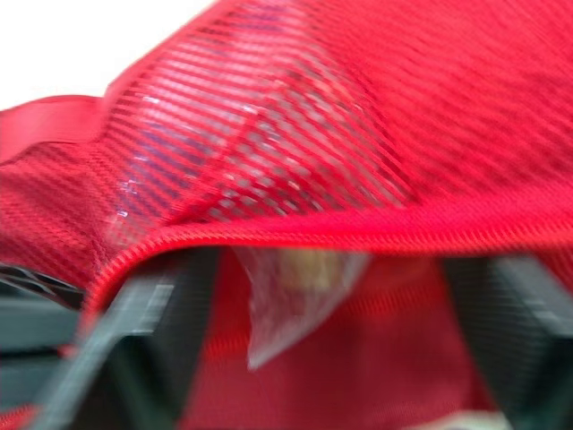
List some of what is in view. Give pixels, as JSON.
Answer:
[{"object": "clear plastic packet", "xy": [291, 300]}]

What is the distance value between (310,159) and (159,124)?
0.053m

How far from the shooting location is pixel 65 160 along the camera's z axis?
14.0 cm

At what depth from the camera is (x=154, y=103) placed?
0.116m

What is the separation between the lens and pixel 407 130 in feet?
0.309

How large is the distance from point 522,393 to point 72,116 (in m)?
0.179

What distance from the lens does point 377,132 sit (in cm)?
9.4

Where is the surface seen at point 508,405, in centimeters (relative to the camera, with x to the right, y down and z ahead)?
(4.3, 3.7, 6.8)

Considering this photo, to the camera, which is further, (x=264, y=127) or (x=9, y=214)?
(x=9, y=214)

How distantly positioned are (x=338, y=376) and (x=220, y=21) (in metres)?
0.131

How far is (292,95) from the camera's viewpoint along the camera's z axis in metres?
0.098

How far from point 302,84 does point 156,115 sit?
0.161ft

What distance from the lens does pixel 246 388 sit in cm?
11.4

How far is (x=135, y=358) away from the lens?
2.35 inches

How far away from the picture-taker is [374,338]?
118 millimetres

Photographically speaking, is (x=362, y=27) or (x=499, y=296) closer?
(x=499, y=296)

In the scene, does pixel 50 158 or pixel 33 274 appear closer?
pixel 33 274

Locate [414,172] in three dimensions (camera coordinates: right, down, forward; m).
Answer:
(0.033, -0.012, 0.093)
